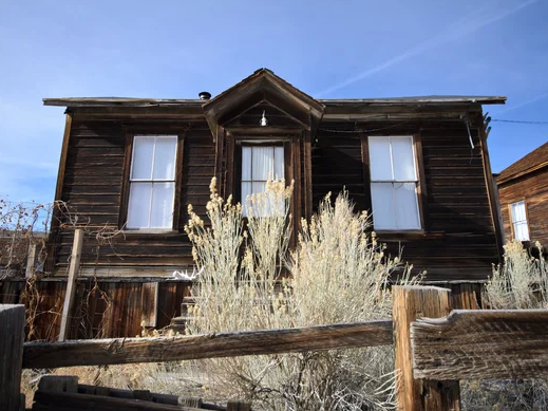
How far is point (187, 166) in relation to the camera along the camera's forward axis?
8.02 metres

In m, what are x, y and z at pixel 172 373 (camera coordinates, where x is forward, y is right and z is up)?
(3.32, -0.90, -1.48)

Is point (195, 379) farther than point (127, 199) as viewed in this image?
No

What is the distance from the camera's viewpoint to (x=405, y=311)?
1.67 meters

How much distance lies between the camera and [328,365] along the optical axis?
2752 millimetres

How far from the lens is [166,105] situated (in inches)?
311

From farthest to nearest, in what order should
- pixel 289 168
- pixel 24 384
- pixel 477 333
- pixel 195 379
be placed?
pixel 289 168 > pixel 24 384 > pixel 195 379 > pixel 477 333

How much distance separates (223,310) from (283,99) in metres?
5.09

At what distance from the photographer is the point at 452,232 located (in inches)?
308

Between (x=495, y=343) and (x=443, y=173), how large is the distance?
720cm

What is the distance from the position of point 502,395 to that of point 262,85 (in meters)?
5.99

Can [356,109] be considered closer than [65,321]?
No

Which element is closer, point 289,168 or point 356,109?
point 289,168

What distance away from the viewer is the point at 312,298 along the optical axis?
3.10 meters

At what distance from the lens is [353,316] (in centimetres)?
311

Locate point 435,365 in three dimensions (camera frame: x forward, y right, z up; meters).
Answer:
(1.56, 0.66, -0.66)

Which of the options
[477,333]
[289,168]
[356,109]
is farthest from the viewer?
[356,109]

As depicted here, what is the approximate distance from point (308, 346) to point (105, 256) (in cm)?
680

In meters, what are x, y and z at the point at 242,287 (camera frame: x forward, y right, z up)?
(3.18, -0.27, -0.69)

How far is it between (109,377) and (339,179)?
5.71 m

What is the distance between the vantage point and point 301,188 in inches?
267

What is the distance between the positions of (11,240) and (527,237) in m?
17.4

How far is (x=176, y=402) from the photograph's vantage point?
1790mm
